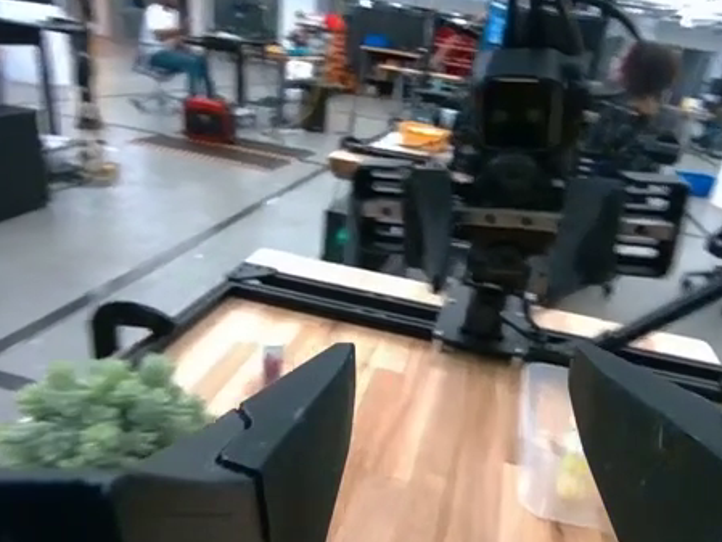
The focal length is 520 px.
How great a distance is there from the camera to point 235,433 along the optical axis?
6.9 centimetres

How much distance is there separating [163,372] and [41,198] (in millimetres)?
3376

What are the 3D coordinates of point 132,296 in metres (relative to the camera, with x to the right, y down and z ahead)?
(-1.001, 0.116, 2.435)

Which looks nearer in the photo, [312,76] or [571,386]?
[571,386]

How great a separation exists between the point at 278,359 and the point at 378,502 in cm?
19.5

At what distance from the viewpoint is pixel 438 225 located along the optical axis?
25.8 centimetres

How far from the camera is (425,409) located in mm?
568

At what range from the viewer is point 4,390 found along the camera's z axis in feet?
5.975

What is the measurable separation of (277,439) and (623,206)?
0.253 meters

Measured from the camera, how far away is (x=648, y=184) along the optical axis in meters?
0.270

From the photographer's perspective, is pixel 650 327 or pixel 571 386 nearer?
pixel 571 386

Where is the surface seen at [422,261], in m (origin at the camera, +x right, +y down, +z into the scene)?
(0.032, -0.005, 0.270)

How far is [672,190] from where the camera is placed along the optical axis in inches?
10.47

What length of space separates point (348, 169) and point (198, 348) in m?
1.157

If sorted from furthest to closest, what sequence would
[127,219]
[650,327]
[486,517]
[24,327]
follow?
[127,219]
[24,327]
[650,327]
[486,517]

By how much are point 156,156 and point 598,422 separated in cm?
492.8

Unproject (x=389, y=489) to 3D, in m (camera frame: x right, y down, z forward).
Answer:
(0.026, 0.196, 0.463)

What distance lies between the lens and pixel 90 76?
3.899 m

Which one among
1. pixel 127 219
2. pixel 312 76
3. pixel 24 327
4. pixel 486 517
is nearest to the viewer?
pixel 486 517

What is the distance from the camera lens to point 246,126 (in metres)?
5.724

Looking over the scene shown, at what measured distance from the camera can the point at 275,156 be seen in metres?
5.034

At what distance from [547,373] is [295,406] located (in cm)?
61.6
